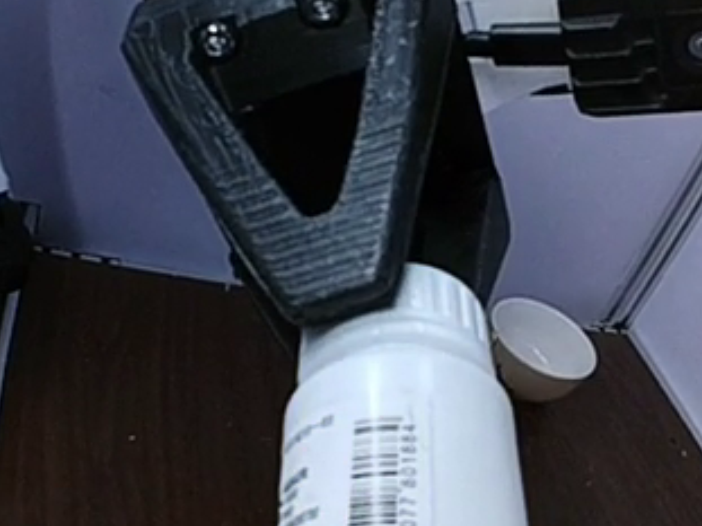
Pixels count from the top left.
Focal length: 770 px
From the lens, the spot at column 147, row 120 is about 0.683 m away.
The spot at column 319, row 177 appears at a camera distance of 0.152 m.
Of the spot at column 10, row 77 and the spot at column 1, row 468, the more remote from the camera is the spot at column 10, row 77.
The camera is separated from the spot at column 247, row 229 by 0.113 m.
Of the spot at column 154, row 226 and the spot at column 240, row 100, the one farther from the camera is the spot at column 154, row 226.
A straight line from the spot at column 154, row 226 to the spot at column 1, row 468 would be 0.326 m long.
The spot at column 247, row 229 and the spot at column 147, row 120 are 0.608 m apart.
